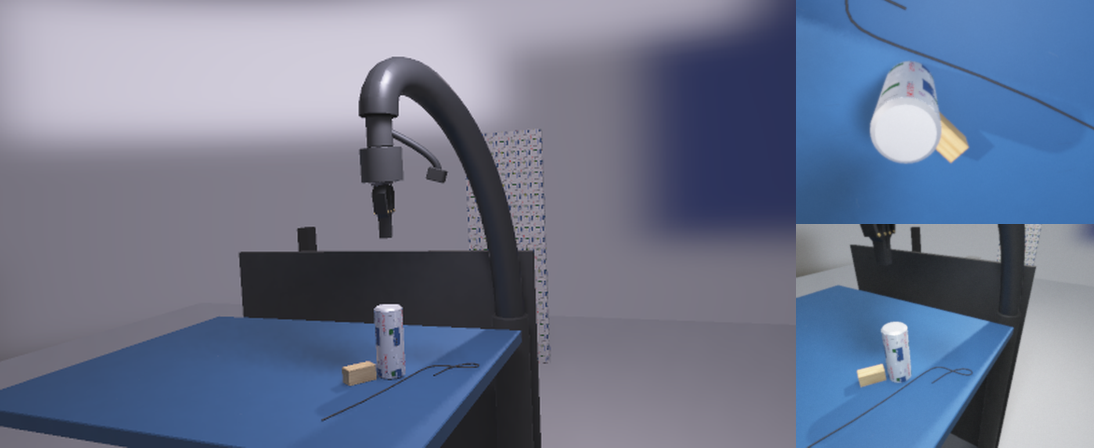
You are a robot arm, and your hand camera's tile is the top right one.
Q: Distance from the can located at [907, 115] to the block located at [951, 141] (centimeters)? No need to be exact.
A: about 13 cm
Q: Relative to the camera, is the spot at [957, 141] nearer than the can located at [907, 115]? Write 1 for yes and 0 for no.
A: 0
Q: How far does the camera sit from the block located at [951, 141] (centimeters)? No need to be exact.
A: about 37 cm
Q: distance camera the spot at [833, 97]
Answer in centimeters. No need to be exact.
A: about 37 cm
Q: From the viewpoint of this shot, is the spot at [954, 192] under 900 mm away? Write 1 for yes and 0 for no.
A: 1
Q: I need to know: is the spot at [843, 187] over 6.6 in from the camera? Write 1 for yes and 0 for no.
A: 1
